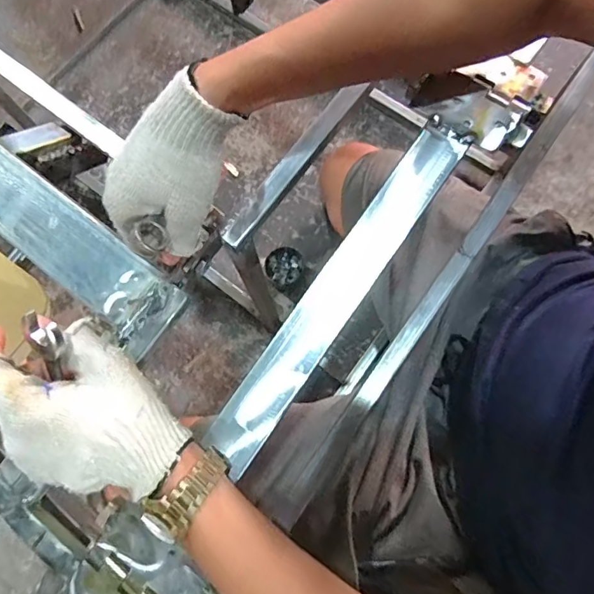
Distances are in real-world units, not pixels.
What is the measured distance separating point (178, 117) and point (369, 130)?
0.633 m

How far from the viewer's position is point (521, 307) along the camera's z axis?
0.476m

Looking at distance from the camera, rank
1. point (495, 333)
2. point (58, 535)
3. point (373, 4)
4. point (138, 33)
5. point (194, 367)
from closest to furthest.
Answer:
point (373, 4) < point (58, 535) < point (495, 333) < point (194, 367) < point (138, 33)

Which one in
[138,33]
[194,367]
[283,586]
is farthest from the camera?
[138,33]

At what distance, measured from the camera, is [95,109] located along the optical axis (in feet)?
2.894

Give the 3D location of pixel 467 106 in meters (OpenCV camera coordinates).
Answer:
(0.136, -0.154, 0.380)

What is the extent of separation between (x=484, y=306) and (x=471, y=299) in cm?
1.7

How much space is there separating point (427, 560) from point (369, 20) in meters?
0.425

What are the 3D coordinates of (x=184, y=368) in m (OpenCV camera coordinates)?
(-0.185, 0.113, 0.787)

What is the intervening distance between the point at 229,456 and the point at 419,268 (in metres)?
0.333

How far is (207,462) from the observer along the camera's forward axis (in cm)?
33.9

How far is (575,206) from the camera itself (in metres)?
0.827

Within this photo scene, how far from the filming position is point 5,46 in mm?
878

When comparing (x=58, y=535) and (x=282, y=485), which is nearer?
(x=58, y=535)

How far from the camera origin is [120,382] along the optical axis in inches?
12.62

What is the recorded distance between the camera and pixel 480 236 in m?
0.456

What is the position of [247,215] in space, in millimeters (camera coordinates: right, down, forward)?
(-42, -69, 391)

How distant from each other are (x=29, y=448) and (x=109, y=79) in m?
0.812

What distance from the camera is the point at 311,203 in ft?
2.789

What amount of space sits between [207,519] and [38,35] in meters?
0.988

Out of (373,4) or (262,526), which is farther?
(262,526)

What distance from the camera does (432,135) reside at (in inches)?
15.17

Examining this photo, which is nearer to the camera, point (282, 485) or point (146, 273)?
point (146, 273)
